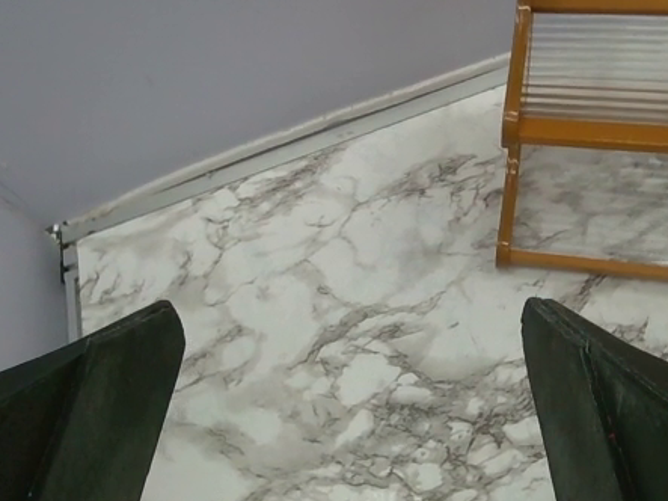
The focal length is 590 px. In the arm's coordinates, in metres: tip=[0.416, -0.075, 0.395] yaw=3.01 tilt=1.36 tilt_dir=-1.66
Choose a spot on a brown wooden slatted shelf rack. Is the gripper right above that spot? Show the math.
Brown wooden slatted shelf rack: at (530, 124)
Spot straight below the gripper: (448, 472)
Error right in the image ≈ 0.081 m
Error up in the image ≈ 0.212 m
Image right, in the arm's axes = (cos(yaw), sin(yaw)) = (cos(3.01), sin(3.01)) = (-0.991, 0.131)
Image up, in the arm's axes = (-sin(yaw), cos(yaw)) = (-0.131, -0.991)
Move = error right × image right + error up × image up = 0.081 × (-0.991, 0.131) + 0.212 × (-0.131, -0.991) = (-0.108, -0.199) m
Goal = tip + move = (0.416, -0.075) + (-0.108, -0.199) = (0.308, -0.274) m
Distance to move = √((-0.108)² + (-0.199)²) = 0.226 m
Lined up (within 0.02 m)? 0.226 ≥ 0.02, so no
